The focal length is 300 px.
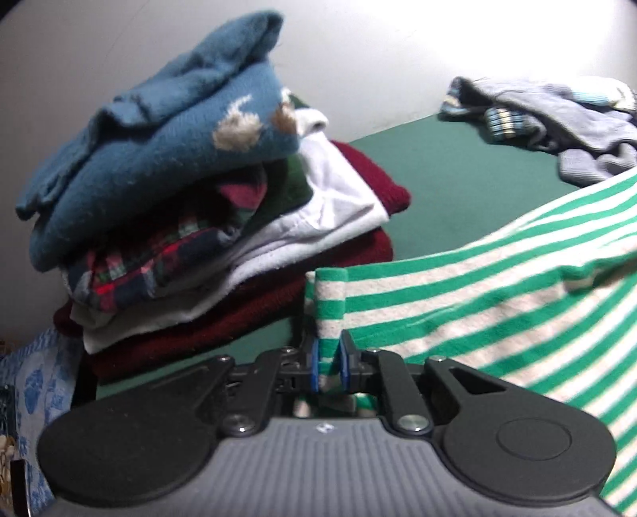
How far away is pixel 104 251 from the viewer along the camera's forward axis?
146 millimetres

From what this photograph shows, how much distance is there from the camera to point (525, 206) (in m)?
0.20

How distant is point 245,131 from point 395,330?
13.0cm

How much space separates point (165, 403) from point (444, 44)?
0.43m

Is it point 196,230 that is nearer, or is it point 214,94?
point 214,94

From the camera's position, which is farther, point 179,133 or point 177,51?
point 177,51

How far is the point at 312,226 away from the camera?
168 mm

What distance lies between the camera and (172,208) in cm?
14.5

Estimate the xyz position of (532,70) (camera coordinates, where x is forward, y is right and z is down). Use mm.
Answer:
(307, 321, -311)

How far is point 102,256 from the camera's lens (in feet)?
0.48

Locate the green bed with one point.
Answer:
(438, 179)

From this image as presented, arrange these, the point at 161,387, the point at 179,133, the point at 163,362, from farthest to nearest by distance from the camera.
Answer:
1. the point at 163,362
2. the point at 179,133
3. the point at 161,387

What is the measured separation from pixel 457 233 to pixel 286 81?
24.4cm

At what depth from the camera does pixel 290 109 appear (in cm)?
13.0

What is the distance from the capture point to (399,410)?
0.07m

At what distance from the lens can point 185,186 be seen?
13.6 centimetres

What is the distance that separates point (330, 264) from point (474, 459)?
0.15 metres

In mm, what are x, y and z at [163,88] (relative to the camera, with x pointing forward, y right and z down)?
(124, -93, -99)
